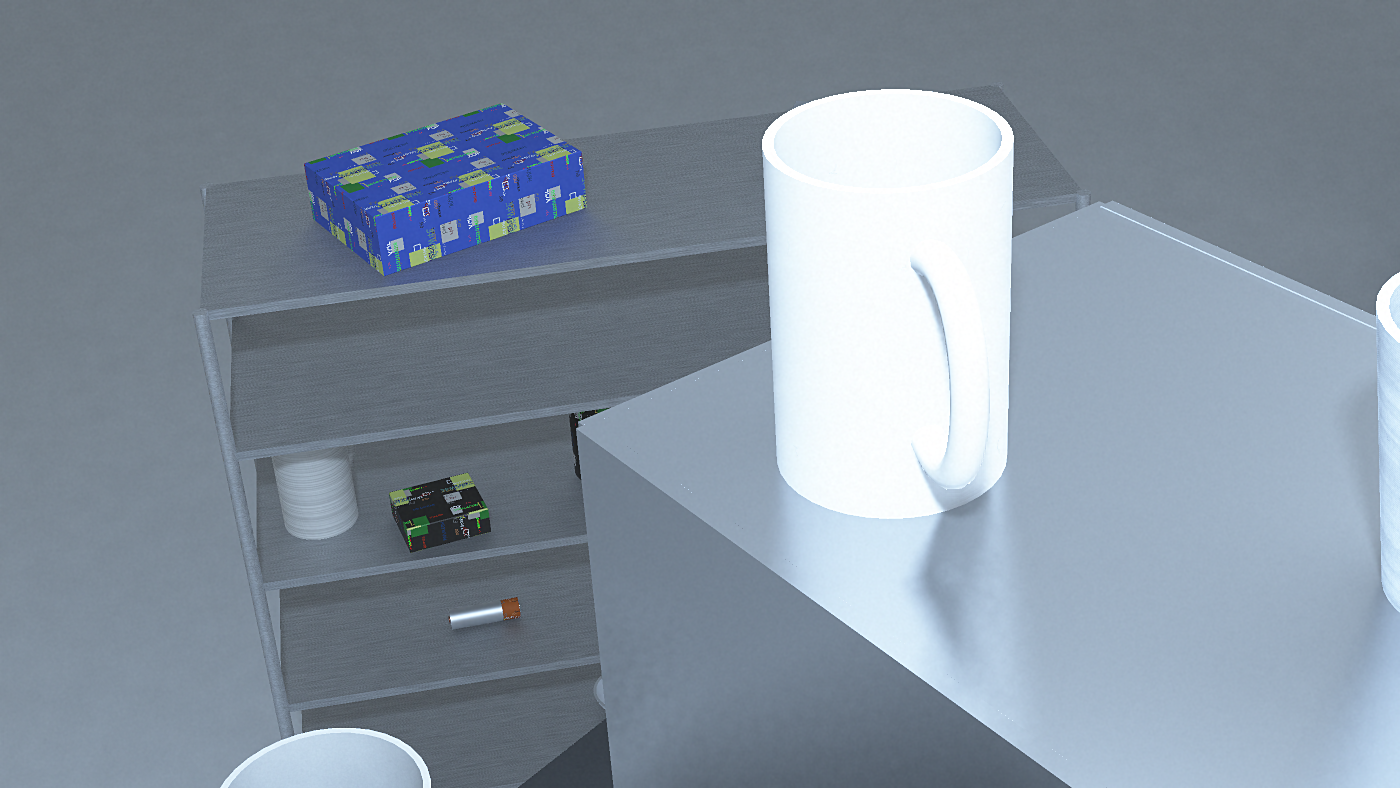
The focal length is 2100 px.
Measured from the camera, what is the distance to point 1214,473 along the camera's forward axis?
0.59 metres

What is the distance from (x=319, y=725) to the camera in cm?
221.3

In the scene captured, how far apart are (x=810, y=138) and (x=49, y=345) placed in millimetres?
2899

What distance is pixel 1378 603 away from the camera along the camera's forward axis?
0.54 metres

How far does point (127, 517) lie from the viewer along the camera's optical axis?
2855mm

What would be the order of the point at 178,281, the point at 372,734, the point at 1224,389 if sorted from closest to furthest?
the point at 1224,389
the point at 372,734
the point at 178,281

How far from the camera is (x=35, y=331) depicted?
131.10 inches

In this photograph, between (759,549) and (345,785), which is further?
(345,785)

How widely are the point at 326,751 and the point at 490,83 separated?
3346mm

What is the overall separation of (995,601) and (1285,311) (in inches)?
7.18

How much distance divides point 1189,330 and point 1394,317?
0.15m

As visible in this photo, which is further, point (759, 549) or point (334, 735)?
point (334, 735)

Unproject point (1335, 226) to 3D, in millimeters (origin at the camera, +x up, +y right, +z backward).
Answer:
(270, 1024, -3379)

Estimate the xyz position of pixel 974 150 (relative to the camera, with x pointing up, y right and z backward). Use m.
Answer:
(0.067, 0.076, -0.580)

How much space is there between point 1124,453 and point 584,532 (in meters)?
1.40

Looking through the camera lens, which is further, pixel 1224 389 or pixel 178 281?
pixel 178 281

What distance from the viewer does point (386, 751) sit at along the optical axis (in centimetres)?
84.4

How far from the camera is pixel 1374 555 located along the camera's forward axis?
1.823ft

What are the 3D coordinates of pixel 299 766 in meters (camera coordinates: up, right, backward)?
(-0.151, -0.162, -0.850)

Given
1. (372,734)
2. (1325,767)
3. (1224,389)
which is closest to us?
(1325,767)

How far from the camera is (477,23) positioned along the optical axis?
4.38 metres

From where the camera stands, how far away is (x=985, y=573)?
22.00 inches

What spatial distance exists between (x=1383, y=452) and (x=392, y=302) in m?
1.65
